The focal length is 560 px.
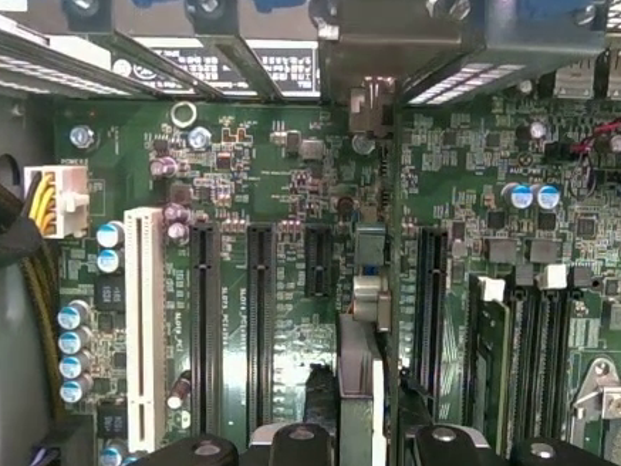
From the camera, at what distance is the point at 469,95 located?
0.17 meters

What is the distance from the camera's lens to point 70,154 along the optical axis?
201 millimetres

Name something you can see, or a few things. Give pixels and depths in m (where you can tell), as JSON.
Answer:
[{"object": "gpu", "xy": [363, 395]}, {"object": "motherboard", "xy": [479, 226], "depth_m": 0.201}]

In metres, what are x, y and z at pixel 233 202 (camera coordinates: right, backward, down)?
(-0.027, -0.202, -0.011)

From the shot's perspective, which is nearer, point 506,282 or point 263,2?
point 263,2

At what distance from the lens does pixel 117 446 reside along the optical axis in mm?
210

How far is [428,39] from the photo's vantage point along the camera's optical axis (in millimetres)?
94

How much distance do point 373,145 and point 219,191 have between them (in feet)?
0.19

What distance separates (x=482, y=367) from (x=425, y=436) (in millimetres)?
100

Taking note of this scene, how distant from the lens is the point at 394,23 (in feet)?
0.30

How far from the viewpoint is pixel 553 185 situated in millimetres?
199

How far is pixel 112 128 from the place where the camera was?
200 millimetres

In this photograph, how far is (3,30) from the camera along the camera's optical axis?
3.76 inches

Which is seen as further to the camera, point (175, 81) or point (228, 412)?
point (228, 412)

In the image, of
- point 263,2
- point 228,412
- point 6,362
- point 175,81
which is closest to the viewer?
point 263,2

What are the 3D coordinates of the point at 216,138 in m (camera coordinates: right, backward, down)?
(-0.033, -0.200, -0.034)

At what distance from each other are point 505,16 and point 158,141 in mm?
141

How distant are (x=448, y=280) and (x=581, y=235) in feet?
0.17
